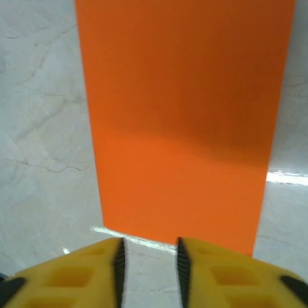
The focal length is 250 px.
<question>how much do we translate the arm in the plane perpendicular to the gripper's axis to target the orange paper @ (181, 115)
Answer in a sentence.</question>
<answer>Move 16 mm to the right and 34 mm up to align with the orange paper @ (181, 115).</answer>
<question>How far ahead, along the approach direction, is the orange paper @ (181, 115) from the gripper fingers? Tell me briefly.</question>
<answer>About 57 mm, forward only.</answer>
